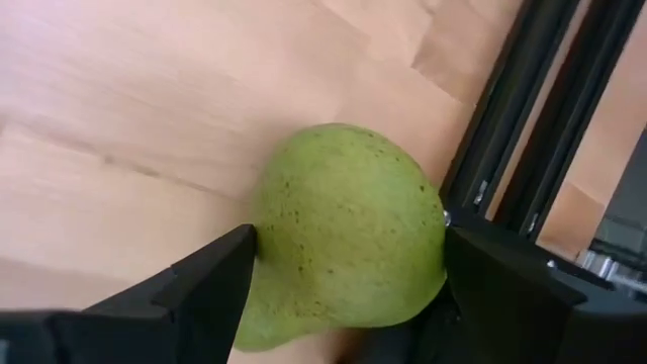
sideways alignment to the green pear	Left: 0.4cm.
sideways alignment to the black frame rail	Right: 9.2cm.
jaw tips to the black frame rail forward along the gripper's pointing direction	9.0cm.
